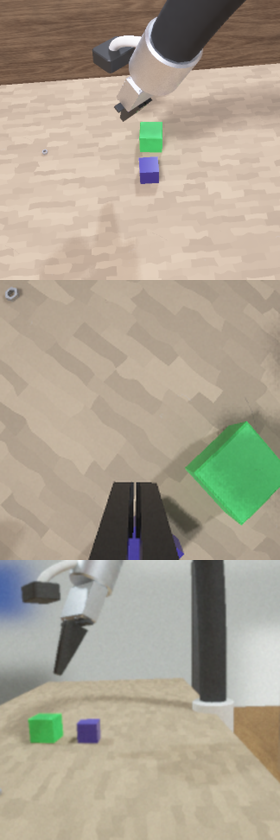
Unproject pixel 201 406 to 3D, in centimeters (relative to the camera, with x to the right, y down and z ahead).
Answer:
(4.2, -0.9, 21.9)

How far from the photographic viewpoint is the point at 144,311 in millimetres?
225

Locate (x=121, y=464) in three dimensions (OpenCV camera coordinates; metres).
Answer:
(-0.013, 0.030, 0.216)

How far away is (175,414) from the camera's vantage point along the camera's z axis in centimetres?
21.9

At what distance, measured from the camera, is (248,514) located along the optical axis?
0.172m

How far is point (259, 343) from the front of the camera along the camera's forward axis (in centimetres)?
22.3

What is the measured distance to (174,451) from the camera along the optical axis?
217mm

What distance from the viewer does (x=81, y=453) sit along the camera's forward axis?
21.7cm

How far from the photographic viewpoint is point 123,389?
0.220 meters

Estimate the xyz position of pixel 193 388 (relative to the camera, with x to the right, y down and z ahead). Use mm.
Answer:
(37, -22, 220)

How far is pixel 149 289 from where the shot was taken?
226 millimetres

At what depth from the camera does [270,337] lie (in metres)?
0.223
